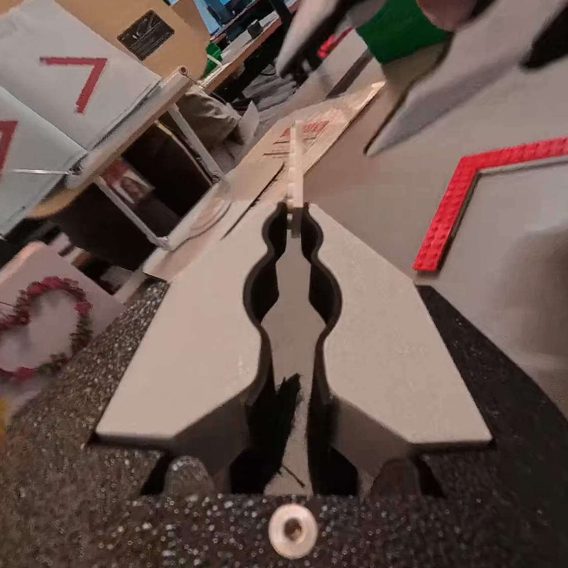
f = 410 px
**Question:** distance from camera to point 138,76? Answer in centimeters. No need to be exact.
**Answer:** 47

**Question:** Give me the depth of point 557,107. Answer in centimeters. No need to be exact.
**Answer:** 29

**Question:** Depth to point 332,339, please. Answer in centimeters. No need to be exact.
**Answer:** 8

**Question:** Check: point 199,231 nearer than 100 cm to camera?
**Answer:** Yes.

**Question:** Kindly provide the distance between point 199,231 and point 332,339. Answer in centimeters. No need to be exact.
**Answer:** 49

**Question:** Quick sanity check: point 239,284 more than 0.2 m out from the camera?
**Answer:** No.

